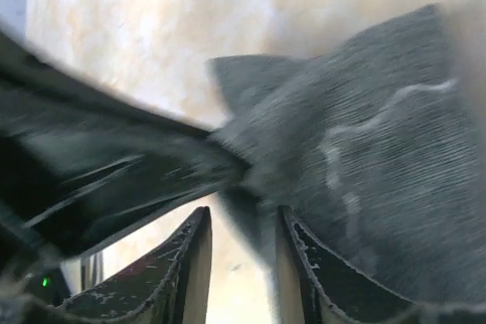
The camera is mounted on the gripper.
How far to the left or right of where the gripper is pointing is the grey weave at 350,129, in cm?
3.2 cm right
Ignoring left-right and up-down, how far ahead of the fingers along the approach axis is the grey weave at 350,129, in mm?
8 mm
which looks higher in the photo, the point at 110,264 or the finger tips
the finger tips
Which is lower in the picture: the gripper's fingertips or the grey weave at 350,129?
the gripper's fingertips
